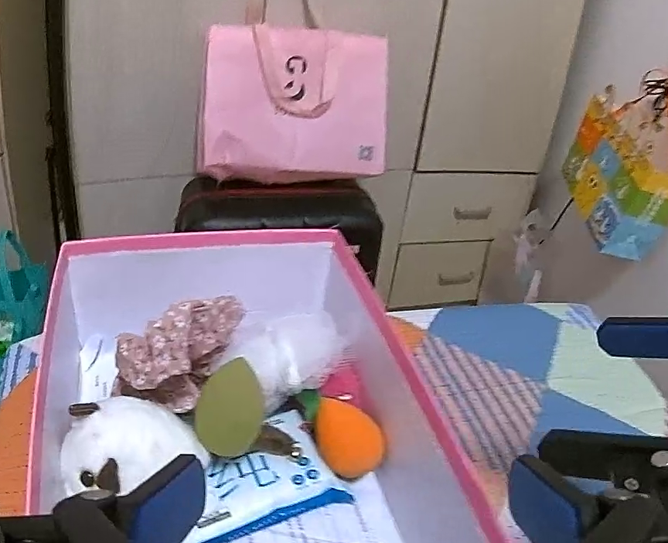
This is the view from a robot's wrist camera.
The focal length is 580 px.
Estimate how far from the lens the surface at (649, 19) is. Answer in cm. Answer in JSON.
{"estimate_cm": 95.9}
Does the surface at (295, 408) appear closer to the camera than the surface at (72, 410) in this picture? Answer in JSON.
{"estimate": false}
From the camera's point of view, which is nearer: the surface at (500, 11) or the surface at (542, 137)? Answer in JSON.
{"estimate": "surface at (500, 11)"}
Is the gap between the camera and the surface at (246, 243) smaller than 20 centimetres? Answer in JSON.
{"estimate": false}
how far away is the surface at (20, 205) from the camera in this shot
Answer in cm. Answer in JSON.
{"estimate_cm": 113.6}
Distance of the surface at (72, 410) relative to the surface at (246, 243) in cm? Answer in JSON.
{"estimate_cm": 18.0}
how far away is the surface at (649, 19) from the surface at (500, 11)
Answer in cm. Answer in JSON.
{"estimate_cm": 31.2}
